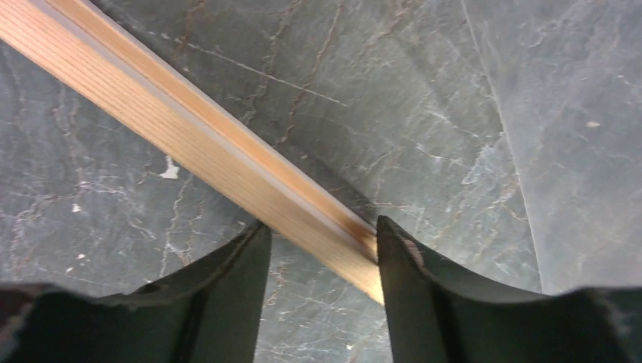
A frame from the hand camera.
(1) I need to know which of the spot at pixel <294, 93> and the spot at pixel <338, 321> is farther from the camera.
Solution: The more distant is the spot at pixel <338, 321>.
(2) How far back from the lens is the spot at pixel <269, 314>? A rough figure will do.
Solution: Depth: 176 mm.
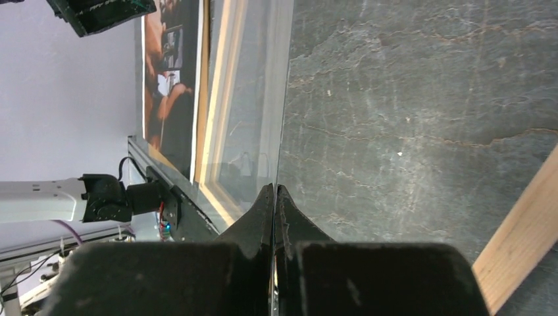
(3) I need to know which of the spot at pixel <506, 39> and the spot at pixel <395, 89> is farther from the camera.
Solution: The more distant is the spot at pixel <395, 89>.
(4) How far back from the lens is the spot at pixel <214, 32>? A rough figure will do.
Solution: Depth: 382 mm.
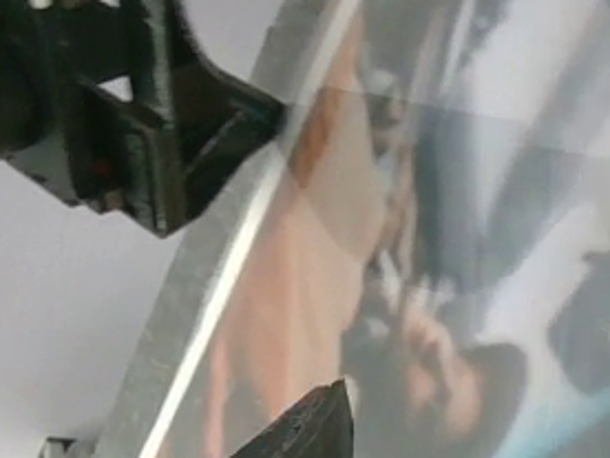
(5) I need to know which of the spot at pixel <571, 332> and the spot at pixel <71, 138> is farther from the camera.
Solution: The more distant is the spot at pixel <71, 138>.
(6) How far back from the lens is the spot at pixel <330, 262>? A rough figure will do.
Solution: Depth: 351 mm.
